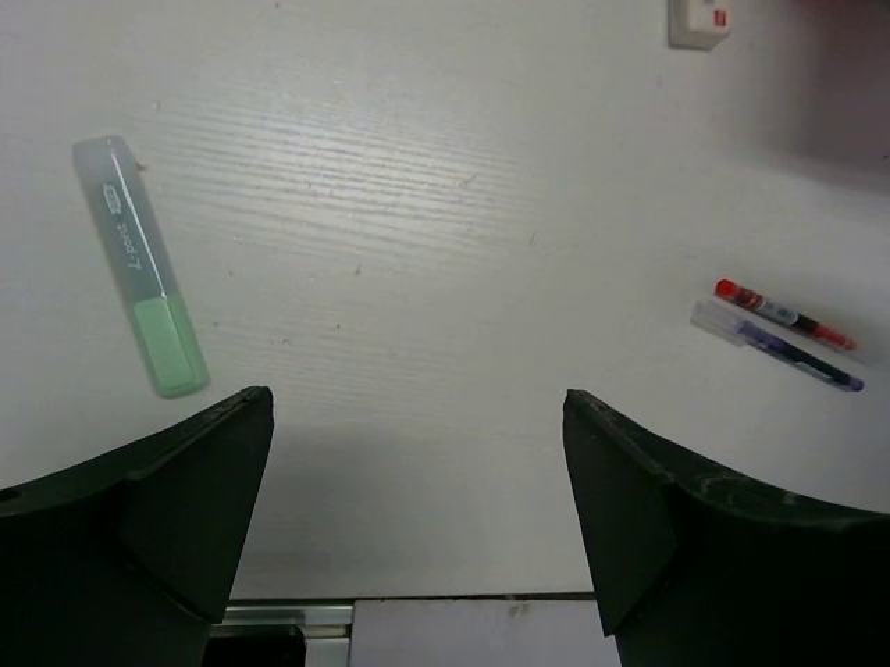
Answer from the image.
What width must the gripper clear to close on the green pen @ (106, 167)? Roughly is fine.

1 in.

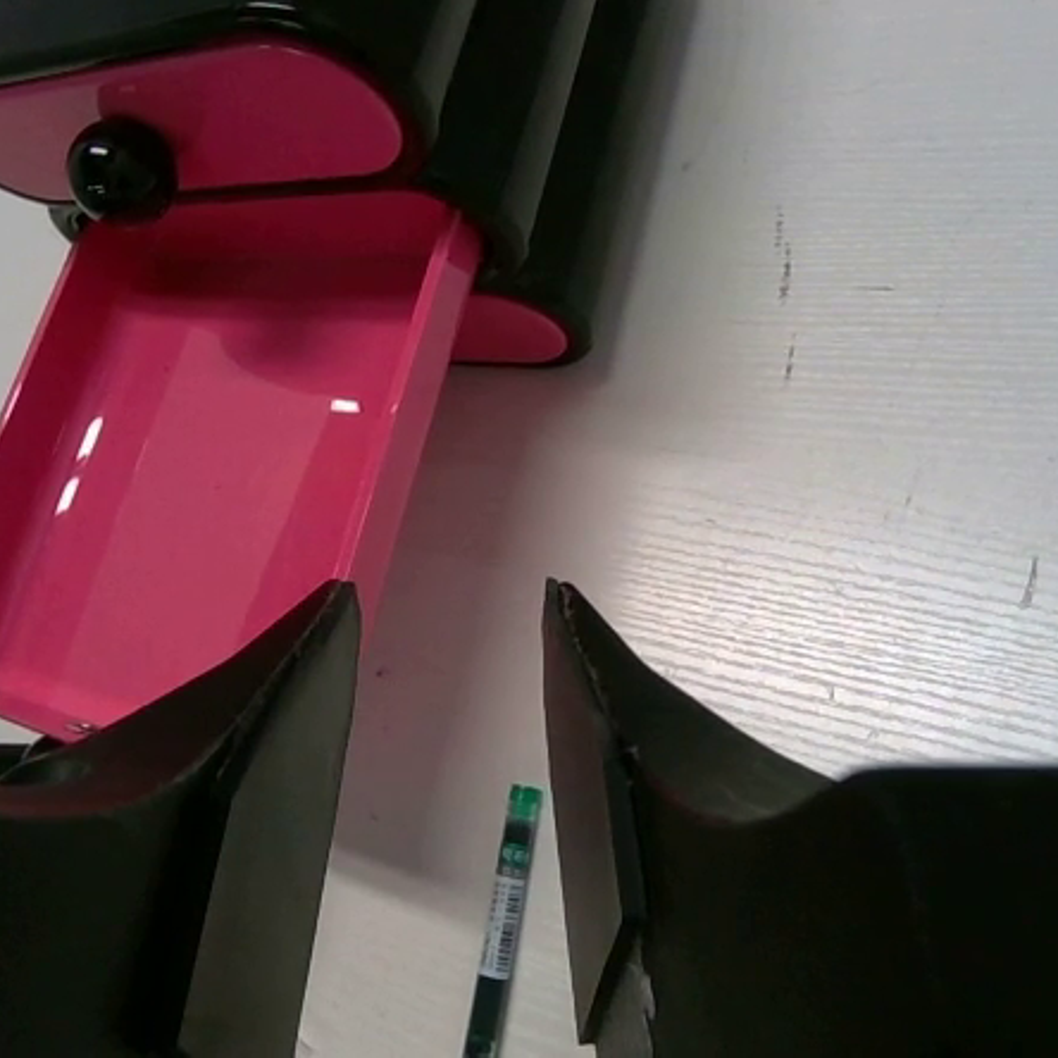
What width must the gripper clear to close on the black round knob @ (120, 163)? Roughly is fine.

1 in.

